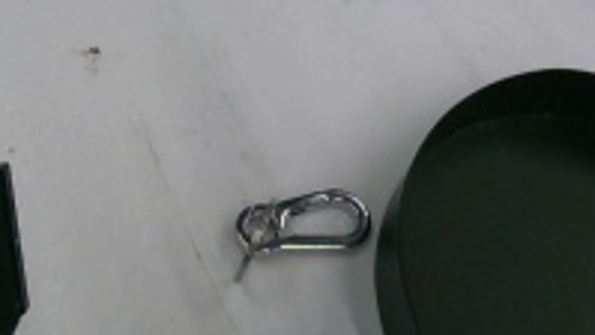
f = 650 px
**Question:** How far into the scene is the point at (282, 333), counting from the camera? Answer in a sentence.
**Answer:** Seen from the camera, the point at (282, 333) lies at a depth of 21.1 cm.

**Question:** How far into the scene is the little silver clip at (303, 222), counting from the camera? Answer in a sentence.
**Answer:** Seen from the camera, the little silver clip at (303, 222) lies at a depth of 23.2 cm.

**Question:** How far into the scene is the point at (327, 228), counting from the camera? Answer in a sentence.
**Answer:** Seen from the camera, the point at (327, 228) lies at a depth of 23.2 cm.

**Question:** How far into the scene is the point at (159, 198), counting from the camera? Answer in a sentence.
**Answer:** Seen from the camera, the point at (159, 198) lies at a depth of 22.6 cm.

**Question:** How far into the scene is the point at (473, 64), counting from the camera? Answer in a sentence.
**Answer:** Seen from the camera, the point at (473, 64) lies at a depth of 28.1 cm.

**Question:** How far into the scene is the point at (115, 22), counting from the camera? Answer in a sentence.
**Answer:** Seen from the camera, the point at (115, 22) lies at a depth of 25.9 cm.

